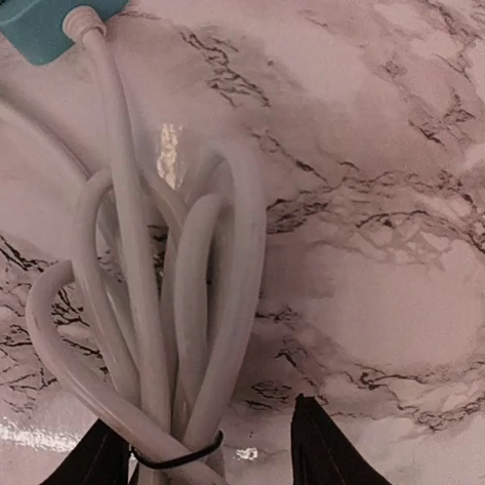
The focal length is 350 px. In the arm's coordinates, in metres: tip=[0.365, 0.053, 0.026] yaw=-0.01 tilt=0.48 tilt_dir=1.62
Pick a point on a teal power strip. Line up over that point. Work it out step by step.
Teal power strip: at (31, 23)
Where the gripper would land: (205, 423)
Error right in the image ≈ -0.057 m
Error up in the image ≈ 0.127 m
Image right, in the arm's axes = (cos(yaw), sin(yaw)) = (cos(-0.01), sin(-0.01)) = (1.000, -0.010)
Image up, in the arm's axes = (-sin(yaw), cos(yaw)) = (0.010, 1.000)
Move = error right * image right + error up * image up = -0.057 * (1.000, -0.010) + 0.127 * (0.010, 1.000) = (-0.056, 0.128) m
Goal = tip + move = (0.365, 0.053) + (-0.056, 0.128) = (0.309, 0.181) m
Distance to move = sqrt((-0.056)^2 + 0.128^2) = 0.140 m
Lined up already (within 0.02 m)? 0.140 >= 0.02, so no
